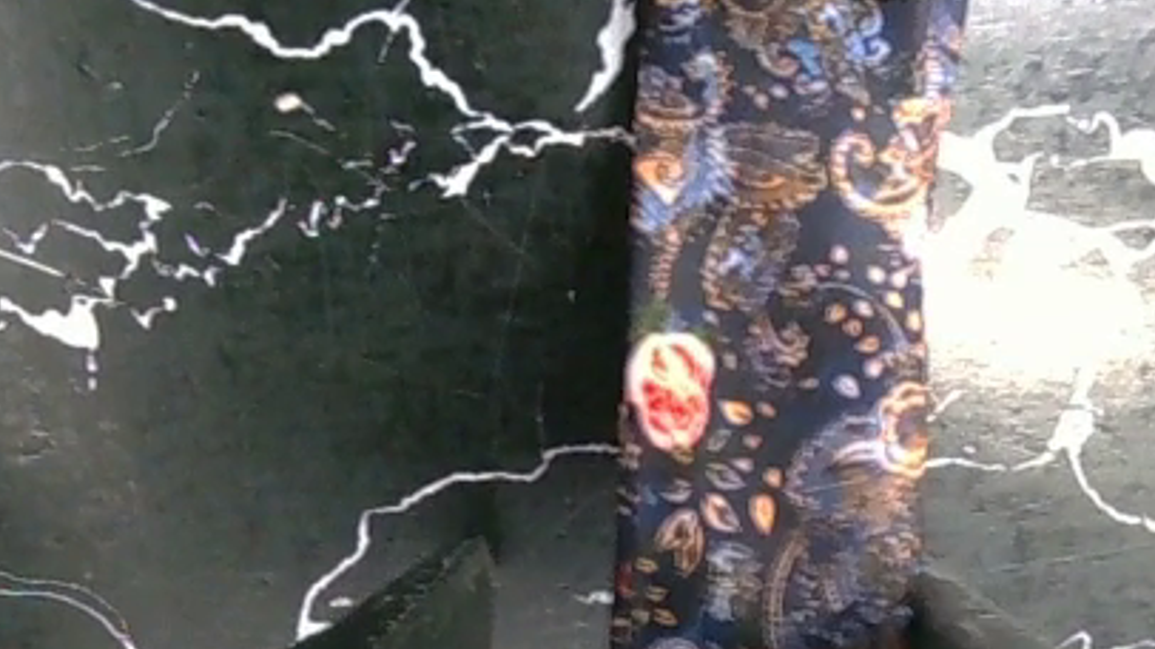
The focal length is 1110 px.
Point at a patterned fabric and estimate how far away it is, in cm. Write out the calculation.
Location: (792, 98)
Endpoints: (635, 253), (916, 271)
Size in pixels = √((916 − 635)² + (271 − 253)²) = 282 px
Actual size ≈ 3.0 cm
Distance = focal length × actual size / size in pixels = 1110 × 3.0 / 282 = 11.8 cm
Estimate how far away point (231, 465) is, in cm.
14.7
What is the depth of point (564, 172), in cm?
13.6
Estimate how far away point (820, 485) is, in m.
0.124
